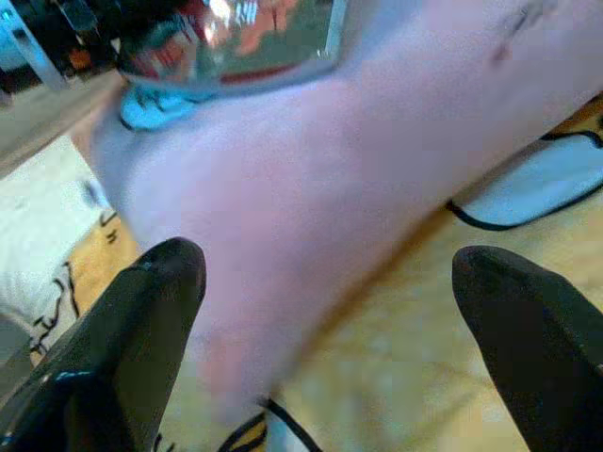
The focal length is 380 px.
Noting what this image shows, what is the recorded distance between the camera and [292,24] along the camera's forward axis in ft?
0.596

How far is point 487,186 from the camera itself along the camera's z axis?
26.3cm

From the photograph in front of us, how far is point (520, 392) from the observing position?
3.03 inches

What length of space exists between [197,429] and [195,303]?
0.183 metres

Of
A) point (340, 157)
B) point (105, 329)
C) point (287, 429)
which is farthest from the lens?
point (287, 429)

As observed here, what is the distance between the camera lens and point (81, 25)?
0.191m

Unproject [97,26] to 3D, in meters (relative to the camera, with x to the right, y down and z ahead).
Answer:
(-0.104, -0.101, 0.196)

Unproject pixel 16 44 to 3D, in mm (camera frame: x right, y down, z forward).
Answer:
(-136, -86, 183)

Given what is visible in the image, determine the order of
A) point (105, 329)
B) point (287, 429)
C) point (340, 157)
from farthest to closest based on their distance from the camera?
point (287, 429)
point (340, 157)
point (105, 329)

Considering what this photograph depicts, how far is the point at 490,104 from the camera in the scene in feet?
0.611

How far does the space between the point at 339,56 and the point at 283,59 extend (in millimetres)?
27

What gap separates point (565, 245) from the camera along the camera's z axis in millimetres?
221

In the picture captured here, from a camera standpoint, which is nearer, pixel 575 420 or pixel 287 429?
pixel 575 420

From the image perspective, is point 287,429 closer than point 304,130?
No

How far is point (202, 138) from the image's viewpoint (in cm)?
19.5

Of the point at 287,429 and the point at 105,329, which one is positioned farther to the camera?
the point at 287,429

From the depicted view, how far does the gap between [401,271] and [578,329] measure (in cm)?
19.5

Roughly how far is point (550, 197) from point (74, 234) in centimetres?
57.0

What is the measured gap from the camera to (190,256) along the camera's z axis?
0.309 ft

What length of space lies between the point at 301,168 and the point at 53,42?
0.140 m

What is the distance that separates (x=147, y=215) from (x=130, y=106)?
71 millimetres

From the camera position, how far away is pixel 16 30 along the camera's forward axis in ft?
0.589

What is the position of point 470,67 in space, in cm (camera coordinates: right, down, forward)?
(8.0, -7.3, 17.8)
